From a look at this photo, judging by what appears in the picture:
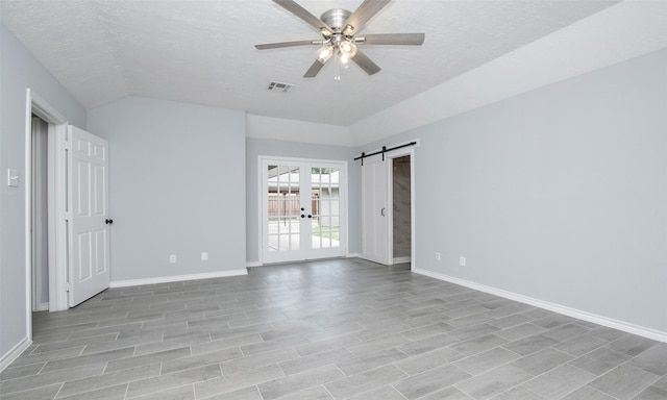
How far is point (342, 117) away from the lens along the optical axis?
567 cm

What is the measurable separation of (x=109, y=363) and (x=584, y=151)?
4.59 m

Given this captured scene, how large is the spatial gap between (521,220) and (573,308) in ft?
3.39

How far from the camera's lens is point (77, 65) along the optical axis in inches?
126

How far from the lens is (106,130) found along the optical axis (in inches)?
173

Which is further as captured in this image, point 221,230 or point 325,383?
point 221,230

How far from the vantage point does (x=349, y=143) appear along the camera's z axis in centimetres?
673

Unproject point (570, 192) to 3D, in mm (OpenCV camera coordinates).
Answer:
(2462, -81, 3178)

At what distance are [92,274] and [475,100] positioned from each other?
5.44m

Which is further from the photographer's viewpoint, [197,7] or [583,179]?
[583,179]

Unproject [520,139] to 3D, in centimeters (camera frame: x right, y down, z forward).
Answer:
(223, -73, 364)

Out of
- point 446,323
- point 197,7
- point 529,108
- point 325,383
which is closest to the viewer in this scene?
point 325,383

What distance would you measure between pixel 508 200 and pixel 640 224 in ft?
4.04

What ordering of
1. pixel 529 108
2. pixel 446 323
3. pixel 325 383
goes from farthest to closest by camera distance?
pixel 529 108 > pixel 446 323 > pixel 325 383

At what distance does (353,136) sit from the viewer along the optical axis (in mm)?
6547

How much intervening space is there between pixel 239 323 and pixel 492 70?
3916mm

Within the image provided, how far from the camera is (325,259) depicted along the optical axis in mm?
6367

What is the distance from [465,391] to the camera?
1.91 meters

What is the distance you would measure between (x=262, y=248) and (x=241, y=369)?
3.79 metres

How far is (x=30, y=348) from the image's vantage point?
2494 millimetres

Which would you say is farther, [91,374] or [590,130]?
[590,130]

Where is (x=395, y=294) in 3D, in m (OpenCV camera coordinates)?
(0.80, 1.22, 3.95)

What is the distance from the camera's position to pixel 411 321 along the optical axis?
120 inches
